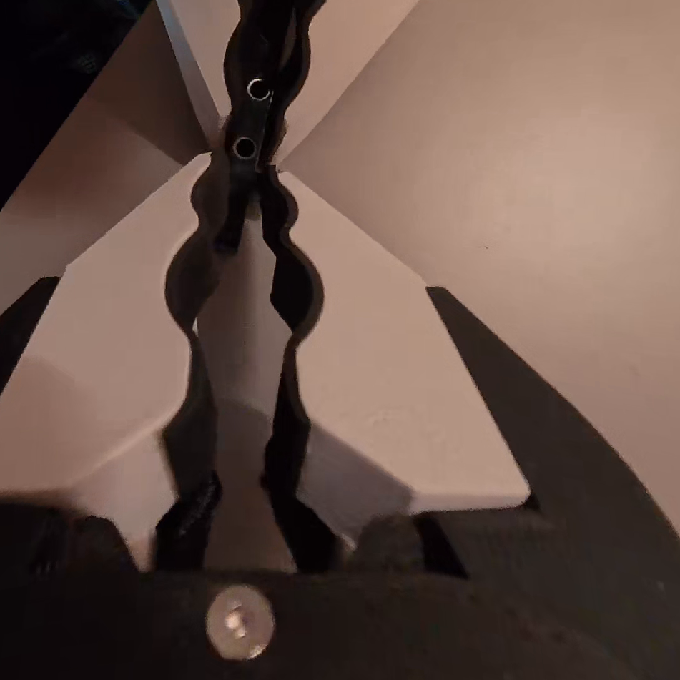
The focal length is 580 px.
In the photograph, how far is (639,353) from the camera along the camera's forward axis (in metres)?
0.18

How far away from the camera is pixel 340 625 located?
5.6 centimetres

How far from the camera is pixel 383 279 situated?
0.10 meters

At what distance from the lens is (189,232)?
0.10 m

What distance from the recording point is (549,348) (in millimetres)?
181

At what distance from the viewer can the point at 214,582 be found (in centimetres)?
5.6

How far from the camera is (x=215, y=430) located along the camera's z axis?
16.9cm

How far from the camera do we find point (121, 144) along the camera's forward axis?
0.16 metres

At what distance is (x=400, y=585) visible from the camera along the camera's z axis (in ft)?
0.19
